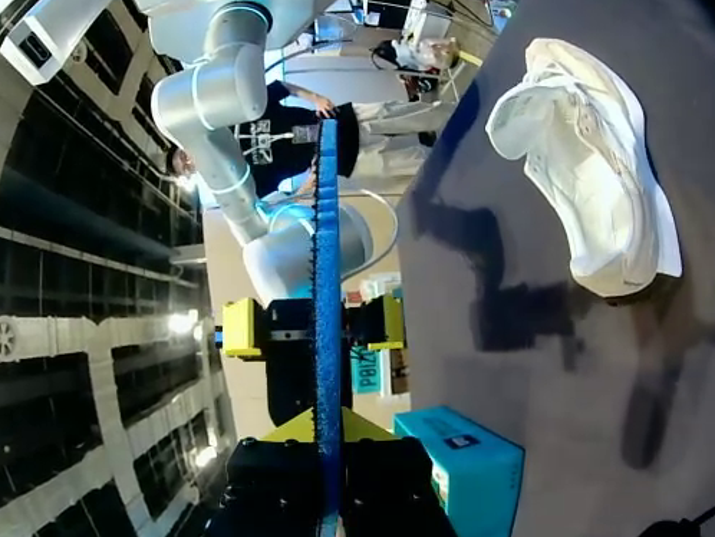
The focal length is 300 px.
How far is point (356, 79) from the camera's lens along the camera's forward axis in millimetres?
2447

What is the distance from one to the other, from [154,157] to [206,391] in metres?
5.19

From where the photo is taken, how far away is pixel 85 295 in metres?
3.16

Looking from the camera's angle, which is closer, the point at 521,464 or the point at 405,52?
the point at 521,464

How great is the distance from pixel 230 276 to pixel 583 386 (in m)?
2.29

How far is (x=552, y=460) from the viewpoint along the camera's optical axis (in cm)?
29.9

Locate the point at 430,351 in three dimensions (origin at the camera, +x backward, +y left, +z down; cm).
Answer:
(-82.4, -20.9, 23.1)

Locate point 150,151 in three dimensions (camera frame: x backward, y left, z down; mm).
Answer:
(-4514, 3886, -2357)

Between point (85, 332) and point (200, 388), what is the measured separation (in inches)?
126.36

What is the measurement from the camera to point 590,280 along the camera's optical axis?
17.3 centimetres

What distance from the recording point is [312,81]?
2.39m

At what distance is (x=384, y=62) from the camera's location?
2.33 metres

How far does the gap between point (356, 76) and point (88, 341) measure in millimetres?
4955

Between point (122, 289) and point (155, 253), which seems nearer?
point (122, 289)

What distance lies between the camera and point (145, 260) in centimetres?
463.8

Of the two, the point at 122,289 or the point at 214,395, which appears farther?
the point at 214,395

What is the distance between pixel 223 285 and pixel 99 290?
127.24 inches

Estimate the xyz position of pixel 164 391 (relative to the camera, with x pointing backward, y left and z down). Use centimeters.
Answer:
(-470.1, 375.4, 235.8)

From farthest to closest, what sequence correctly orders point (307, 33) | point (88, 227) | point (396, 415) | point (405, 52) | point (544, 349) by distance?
1. point (88, 227)
2. point (307, 33)
3. point (405, 52)
4. point (396, 415)
5. point (544, 349)

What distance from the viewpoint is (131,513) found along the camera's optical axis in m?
2.76

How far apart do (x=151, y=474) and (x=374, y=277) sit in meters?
5.61

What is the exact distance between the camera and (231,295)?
2198mm

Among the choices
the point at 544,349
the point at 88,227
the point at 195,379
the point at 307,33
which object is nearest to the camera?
the point at 544,349
